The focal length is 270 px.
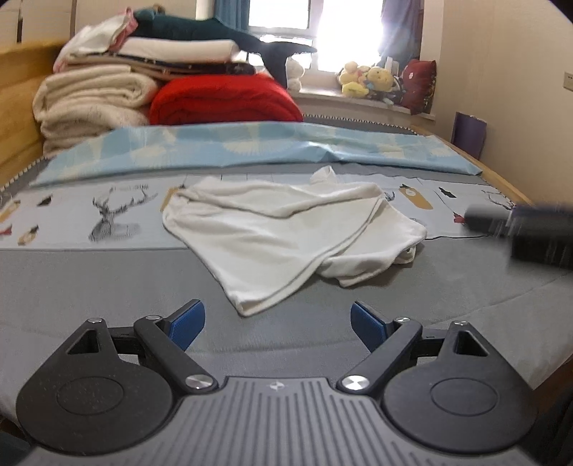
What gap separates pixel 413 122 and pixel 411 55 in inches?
26.76

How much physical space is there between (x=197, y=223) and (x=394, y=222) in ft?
1.25

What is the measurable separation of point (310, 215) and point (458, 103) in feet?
5.21

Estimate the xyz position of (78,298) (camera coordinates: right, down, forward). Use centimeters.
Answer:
(-32.1, 9.2, 33.3)

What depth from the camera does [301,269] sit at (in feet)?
1.30

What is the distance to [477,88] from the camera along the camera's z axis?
1.12 meters

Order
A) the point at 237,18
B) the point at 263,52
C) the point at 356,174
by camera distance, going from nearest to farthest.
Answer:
the point at 356,174
the point at 263,52
the point at 237,18

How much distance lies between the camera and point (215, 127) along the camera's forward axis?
87.2cm

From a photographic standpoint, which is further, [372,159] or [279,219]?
[372,159]

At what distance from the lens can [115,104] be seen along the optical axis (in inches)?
31.34

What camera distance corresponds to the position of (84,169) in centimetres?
70.5

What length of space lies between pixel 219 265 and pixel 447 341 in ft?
1.23

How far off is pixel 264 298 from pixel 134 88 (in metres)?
0.96

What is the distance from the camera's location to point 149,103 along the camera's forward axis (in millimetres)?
862

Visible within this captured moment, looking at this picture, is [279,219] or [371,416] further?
[279,219]

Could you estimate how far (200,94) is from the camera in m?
0.81

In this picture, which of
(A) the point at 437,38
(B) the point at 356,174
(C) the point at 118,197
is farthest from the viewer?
(A) the point at 437,38

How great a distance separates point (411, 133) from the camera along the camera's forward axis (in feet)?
4.55

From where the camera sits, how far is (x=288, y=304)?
1.199 feet

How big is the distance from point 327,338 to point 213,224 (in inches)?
11.23

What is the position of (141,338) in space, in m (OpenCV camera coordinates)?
(-0.048, 0.034, 0.080)

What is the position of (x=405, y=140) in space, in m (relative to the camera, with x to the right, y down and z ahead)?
(0.566, -0.448, 1.047)

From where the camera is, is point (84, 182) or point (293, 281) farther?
point (84, 182)
